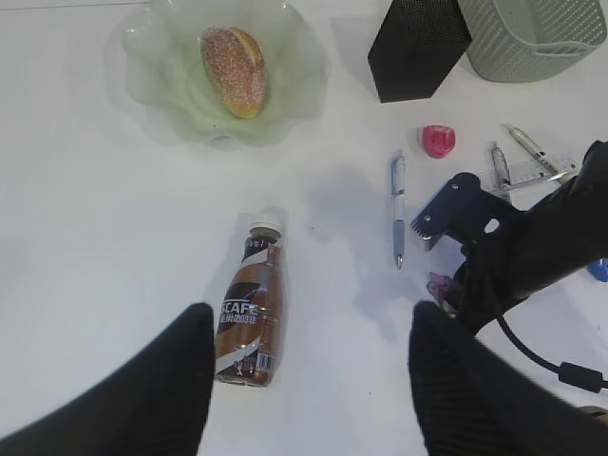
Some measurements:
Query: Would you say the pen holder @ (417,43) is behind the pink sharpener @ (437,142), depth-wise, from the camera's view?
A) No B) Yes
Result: A
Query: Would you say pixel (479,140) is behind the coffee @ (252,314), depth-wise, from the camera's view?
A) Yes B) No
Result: A
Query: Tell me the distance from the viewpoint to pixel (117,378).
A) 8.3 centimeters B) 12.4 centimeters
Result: A
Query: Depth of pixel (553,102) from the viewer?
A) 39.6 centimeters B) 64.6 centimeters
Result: B
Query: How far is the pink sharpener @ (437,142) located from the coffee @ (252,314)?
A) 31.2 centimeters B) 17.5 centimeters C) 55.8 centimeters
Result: A
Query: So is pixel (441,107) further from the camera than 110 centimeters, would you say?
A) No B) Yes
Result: A
